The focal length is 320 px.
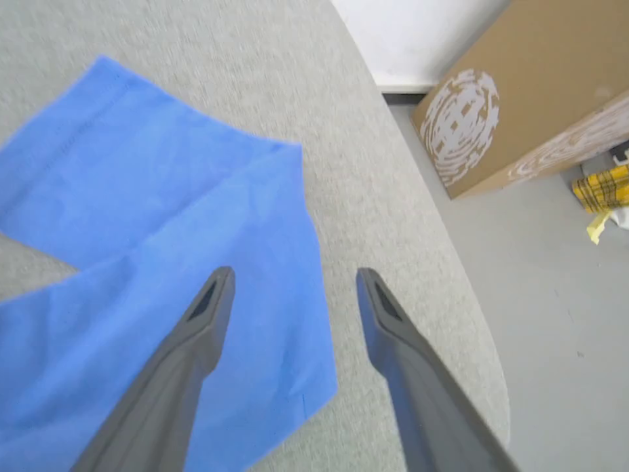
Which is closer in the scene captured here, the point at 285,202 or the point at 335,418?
the point at 335,418

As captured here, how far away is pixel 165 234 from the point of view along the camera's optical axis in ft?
0.49

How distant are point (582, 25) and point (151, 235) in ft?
2.18

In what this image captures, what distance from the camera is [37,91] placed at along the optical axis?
0.489 ft

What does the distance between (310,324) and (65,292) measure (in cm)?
11.1

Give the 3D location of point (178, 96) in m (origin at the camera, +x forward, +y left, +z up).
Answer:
(0.183, 0.079, 0.081)

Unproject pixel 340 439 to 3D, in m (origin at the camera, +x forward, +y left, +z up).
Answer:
(0.157, -0.012, -0.099)

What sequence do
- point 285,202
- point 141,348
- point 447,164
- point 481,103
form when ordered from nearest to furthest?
point 141,348 → point 285,202 → point 481,103 → point 447,164

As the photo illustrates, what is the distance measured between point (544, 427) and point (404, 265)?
2.185 feet

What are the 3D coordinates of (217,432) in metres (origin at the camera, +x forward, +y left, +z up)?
(0.135, 0.041, -0.084)

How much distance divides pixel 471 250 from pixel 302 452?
681 mm

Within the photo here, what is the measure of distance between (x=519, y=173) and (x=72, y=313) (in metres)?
0.85

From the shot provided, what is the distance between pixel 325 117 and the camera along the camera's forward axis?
0.759 ft

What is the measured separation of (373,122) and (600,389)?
0.85 m

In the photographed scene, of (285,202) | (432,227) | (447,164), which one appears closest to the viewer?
(285,202)

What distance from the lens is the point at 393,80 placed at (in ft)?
2.42

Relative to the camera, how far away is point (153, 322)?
0.13 metres

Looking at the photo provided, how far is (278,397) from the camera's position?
150 millimetres

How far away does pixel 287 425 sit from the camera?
148mm

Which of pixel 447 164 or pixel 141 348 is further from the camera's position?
pixel 447 164

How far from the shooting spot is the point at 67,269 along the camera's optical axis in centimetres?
12.9

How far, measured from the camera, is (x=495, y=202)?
0.81m

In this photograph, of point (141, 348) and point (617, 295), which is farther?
point (617, 295)
